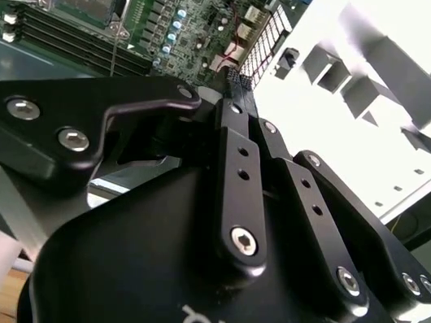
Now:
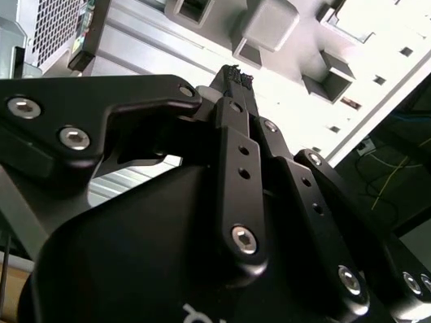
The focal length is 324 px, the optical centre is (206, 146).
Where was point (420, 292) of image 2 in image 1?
on the gripper
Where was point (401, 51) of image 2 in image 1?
out of view
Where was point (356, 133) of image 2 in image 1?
out of view
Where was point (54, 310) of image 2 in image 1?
on the gripper
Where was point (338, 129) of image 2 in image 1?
[423, 172]
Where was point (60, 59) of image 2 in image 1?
hidden
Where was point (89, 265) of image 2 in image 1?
on the gripper
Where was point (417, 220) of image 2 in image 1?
out of view
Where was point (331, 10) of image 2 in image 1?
out of view
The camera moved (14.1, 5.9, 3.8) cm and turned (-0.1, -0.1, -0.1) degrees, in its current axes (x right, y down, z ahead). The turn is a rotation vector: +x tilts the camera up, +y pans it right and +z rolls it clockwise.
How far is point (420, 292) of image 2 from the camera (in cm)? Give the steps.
Match in image 1: it moves with the camera, so can't triangulate
Depth ~ 8.8 cm
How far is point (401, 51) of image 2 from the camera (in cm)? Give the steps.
Match in image 1: out of view, so can't triangulate
Depth ~ 35.2 cm
